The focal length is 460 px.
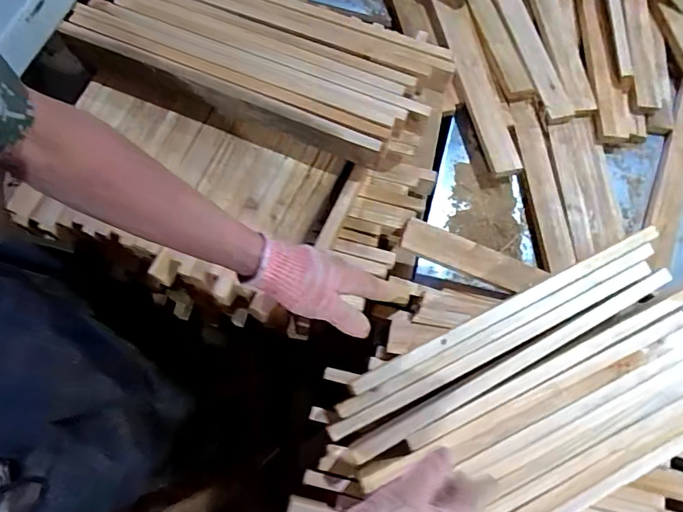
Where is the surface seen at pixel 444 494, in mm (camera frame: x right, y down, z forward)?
(108, 250, 484)

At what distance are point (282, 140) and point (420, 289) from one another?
11.84 inches

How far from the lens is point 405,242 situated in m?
0.673

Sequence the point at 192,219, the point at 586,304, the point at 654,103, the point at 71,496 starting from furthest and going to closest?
the point at 654,103 → the point at 586,304 → the point at 71,496 → the point at 192,219

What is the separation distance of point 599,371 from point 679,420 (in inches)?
4.44

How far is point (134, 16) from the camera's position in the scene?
2.232 ft

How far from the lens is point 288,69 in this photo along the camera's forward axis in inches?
26.19

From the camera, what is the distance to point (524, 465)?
57.8cm

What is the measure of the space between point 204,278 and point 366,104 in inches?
12.81

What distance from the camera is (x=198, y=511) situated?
1163 mm

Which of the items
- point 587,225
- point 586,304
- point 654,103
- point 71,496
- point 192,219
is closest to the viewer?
point 192,219

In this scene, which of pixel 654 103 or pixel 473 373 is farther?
pixel 654 103

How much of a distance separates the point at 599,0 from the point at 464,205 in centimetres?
54.4

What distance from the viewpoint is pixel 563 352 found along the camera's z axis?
61.7cm

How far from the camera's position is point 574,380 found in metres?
0.609

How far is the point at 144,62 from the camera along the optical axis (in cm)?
66.0

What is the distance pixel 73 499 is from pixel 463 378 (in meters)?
0.499

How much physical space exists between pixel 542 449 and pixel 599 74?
704 mm

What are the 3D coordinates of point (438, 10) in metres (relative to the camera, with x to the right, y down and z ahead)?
(0.191, -0.487, 0.912)

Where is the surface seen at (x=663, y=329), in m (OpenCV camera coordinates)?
(0.438, 0.100, 0.627)

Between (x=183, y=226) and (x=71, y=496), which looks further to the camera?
(x=71, y=496)

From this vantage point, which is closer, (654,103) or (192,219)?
(192,219)

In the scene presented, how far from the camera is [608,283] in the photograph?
2.089 feet
